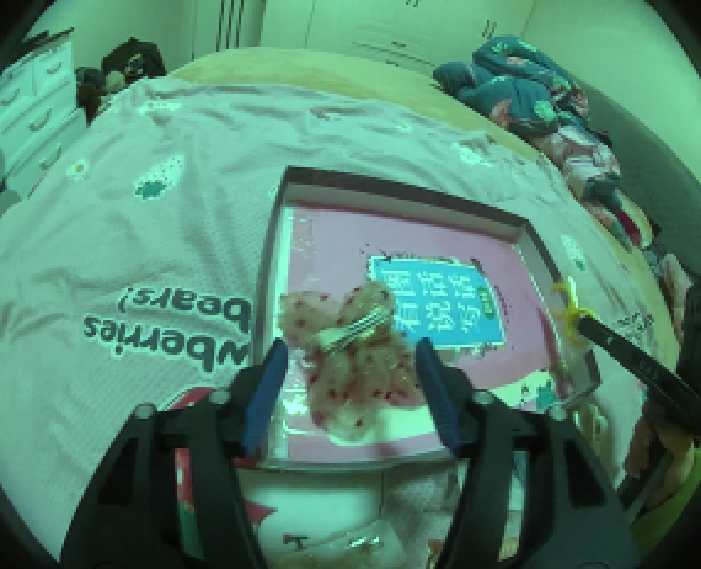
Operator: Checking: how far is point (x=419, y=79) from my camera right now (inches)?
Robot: 41.2 inches
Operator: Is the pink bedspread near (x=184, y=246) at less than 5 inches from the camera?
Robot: No
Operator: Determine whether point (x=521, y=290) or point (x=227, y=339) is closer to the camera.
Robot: Point (x=227, y=339)
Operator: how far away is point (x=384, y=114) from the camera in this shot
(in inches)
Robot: 17.0 inches
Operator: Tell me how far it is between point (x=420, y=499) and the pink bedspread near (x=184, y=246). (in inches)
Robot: 9.6 inches
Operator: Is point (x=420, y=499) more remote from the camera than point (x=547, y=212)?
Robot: No
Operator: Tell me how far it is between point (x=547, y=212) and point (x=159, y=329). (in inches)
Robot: 22.2 inches
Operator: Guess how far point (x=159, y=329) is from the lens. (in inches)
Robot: 5.7 inches
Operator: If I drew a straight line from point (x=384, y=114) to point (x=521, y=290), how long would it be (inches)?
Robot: 15.2 inches
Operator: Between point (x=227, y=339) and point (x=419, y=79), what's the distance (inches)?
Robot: 56.4 inches
